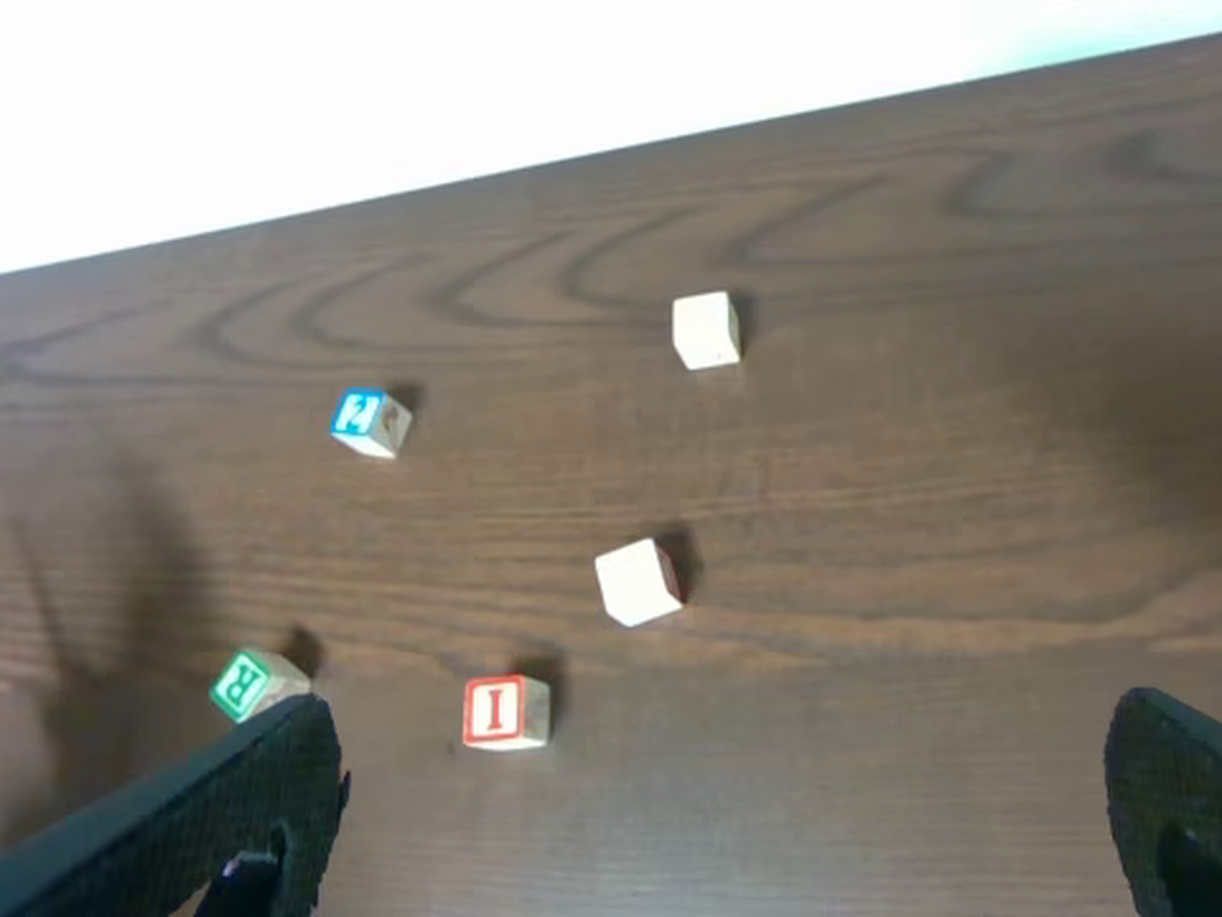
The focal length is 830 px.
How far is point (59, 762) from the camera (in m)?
0.479
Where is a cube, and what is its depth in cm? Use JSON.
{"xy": [635, 569], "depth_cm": 40.0}
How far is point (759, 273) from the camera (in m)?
0.490
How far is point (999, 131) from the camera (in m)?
0.486
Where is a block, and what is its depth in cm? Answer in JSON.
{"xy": [505, 701], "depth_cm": 38.9}
